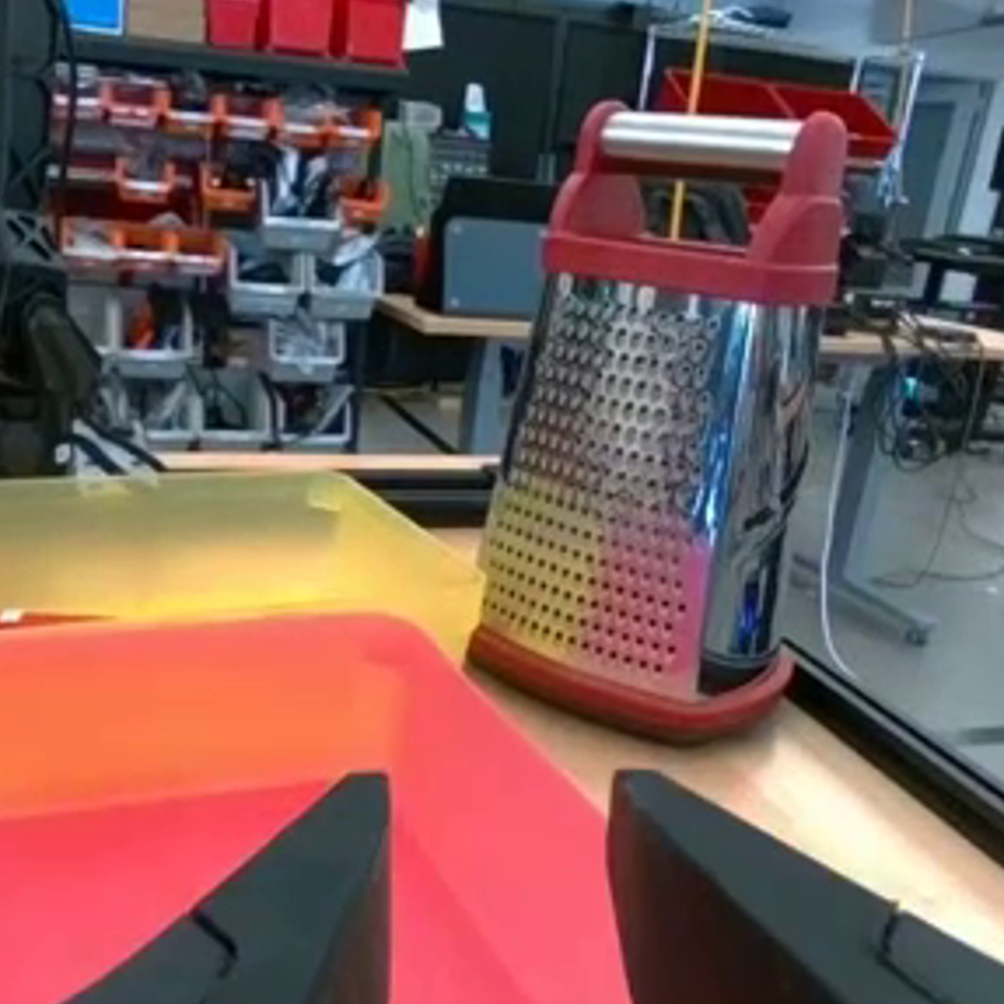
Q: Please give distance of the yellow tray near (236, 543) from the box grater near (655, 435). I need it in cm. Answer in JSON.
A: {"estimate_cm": 23.3}
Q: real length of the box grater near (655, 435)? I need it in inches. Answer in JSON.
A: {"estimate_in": 10.1}
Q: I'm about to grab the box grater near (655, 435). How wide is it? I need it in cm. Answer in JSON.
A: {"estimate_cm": 12.7}
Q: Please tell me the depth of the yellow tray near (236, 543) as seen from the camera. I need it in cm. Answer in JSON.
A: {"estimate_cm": 60.4}
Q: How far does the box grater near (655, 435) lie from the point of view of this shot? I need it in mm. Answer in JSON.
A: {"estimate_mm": 482}
